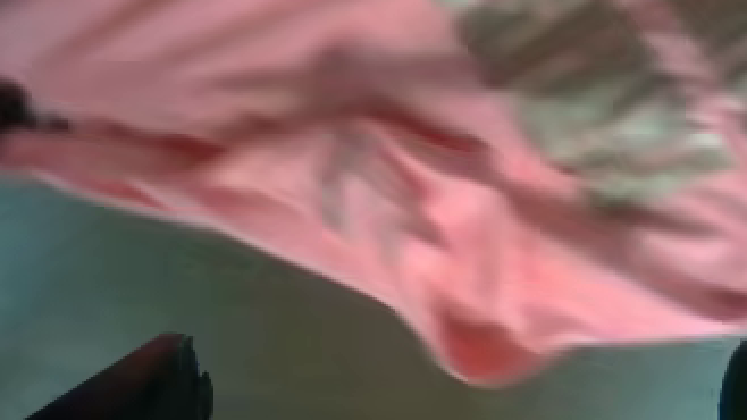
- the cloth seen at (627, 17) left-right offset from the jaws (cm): right: 6.6
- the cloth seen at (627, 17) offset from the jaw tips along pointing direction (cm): 21.5
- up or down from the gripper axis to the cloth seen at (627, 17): down
